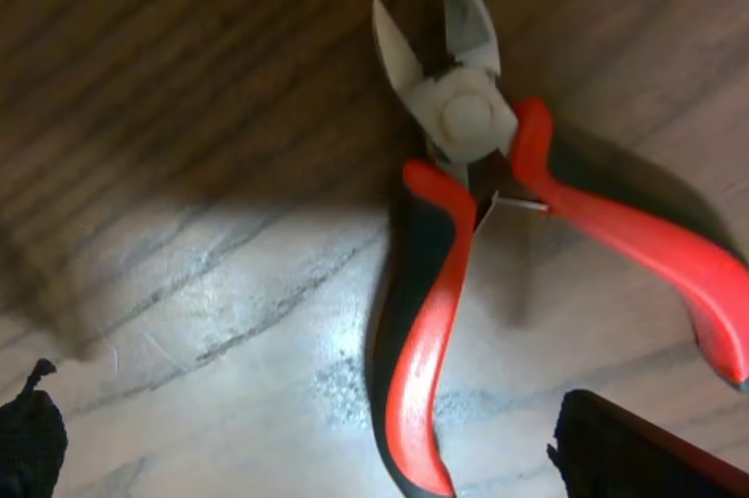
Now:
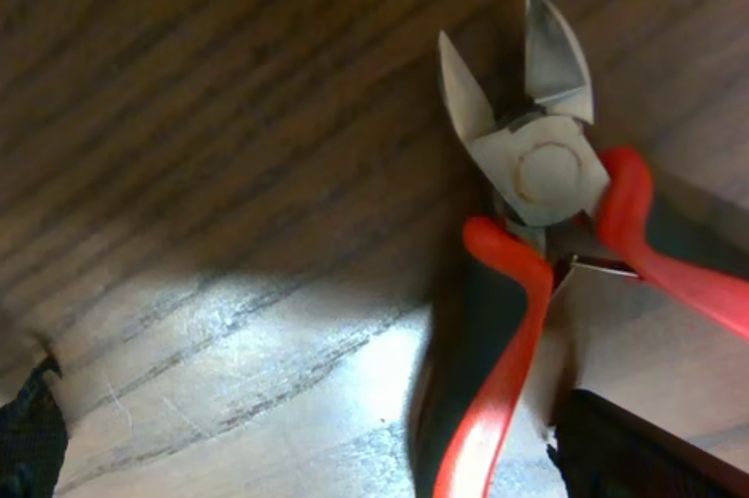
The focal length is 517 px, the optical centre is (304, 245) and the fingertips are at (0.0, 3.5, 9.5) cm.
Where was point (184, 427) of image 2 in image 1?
[165, 363]
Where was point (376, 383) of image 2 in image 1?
[335, 316]
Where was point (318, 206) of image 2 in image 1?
[279, 153]
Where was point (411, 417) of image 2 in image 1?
[367, 350]
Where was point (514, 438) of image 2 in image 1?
[459, 370]
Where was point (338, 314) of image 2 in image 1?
[300, 252]
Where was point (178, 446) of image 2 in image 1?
[160, 382]
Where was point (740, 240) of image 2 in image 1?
[637, 182]
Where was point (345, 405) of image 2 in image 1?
[308, 339]
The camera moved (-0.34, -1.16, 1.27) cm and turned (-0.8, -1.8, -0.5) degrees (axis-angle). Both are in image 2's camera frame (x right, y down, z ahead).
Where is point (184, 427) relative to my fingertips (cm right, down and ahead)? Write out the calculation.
Match in image 1: (165, 363)
Lens distortion: small
Corrected for the turn = (165, 363) rotated by (0.8, 1.8, 0.5) degrees = (182, 353)
Parallax in y = 353 - 427 = -74 px
Pixels from centre = 353 - 245 = 108 px
Depth = (focal length · move down - pixels from centre · move ahead) / parallax = (517 · (-1.16) - 108 · 1.27) / (-74) = (-599.72 - 137.16) / (-74) = -736.88 / (-74) = 10.0 cm
Right of the camera = (x - centre x) · depth / focal length = (184 - 304) · 10.0 / 517 = -2.3 cm
Down from the camera = (y - centre y) · depth / focal length = (427 - 245) · 10.0 / 517 = 3.5 cm
From the fingertips = (right, down, depth) - fingertips = (-2.3, 3.5, 10.0) - (0.0, 3.5, 9.5) = (-2.3, 0.0, 0.5) cm
Would the fingertips close on that exact spot? maybe
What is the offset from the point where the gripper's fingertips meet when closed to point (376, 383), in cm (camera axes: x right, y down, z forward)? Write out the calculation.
Match in image 1: (335, 316)
Lens distortion: small
Corrected for the turn = (335, 316) rotated by (0.8, 1.8, 0.5) degrees = (351, 309)
Parallax in y = 309 - 383 = -74 px
Pixels from centre = 309 - 245 = 64 px
Depth = (focal length · move down - pixels from centre · move ahead) / parallax = (517 · (-1.16) - 64 · 1.27) / (-74) = (-599.72 - 81.28) / (-74) = -681 / (-74) = 9.2 cm
Right of the camera = (x - centre x) · depth / focal length = (376 - 304) · 9.2 / 517 = 1.3 cm
Down from the camera = (y - centre y) · depth / focal length = (383 - 245) · 9.2 / 517 = 2.5 cm
From the fingertips = (right, down, depth) - fingertips = (1.3, 2.5, 9.2) - (0.0, 3.5, 9.5) = (1.3, -1.0, -0.3) cm
Would the fingertips close on that exact spot? maybe
